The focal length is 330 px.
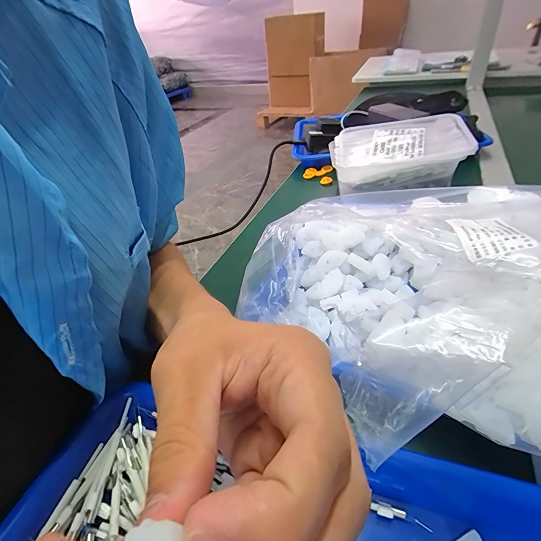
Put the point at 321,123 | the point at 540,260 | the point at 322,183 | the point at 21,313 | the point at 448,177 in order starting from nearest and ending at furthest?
the point at 21,313, the point at 540,260, the point at 448,177, the point at 322,183, the point at 321,123

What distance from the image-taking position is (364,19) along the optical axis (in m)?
2.248

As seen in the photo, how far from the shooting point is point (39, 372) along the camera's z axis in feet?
0.672

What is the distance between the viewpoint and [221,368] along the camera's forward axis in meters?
0.129

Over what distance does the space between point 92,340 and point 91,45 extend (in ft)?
0.493

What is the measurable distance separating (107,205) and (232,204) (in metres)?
1.926

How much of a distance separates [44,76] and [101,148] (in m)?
0.037

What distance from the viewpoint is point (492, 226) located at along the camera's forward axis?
0.246 meters

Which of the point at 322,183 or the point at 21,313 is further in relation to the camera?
the point at 322,183

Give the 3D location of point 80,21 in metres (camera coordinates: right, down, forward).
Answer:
(-0.093, -0.122, 0.160)

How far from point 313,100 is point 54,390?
110.36 inches

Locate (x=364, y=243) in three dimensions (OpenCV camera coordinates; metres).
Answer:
(0.100, -0.029, 0.343)

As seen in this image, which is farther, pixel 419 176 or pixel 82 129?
pixel 419 176

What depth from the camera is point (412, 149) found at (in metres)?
0.435

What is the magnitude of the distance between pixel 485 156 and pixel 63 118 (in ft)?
2.000

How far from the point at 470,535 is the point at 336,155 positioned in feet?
1.429

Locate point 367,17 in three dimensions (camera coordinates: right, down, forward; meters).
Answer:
(0.659, -1.714, 2.199)

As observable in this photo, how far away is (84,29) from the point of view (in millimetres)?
162

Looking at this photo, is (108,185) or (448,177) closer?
(108,185)

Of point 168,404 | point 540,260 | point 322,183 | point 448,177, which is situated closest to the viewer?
point 168,404

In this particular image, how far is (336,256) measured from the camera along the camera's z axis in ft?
1.034

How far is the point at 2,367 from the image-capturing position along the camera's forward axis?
0.196 m

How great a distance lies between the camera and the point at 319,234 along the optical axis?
34.4cm
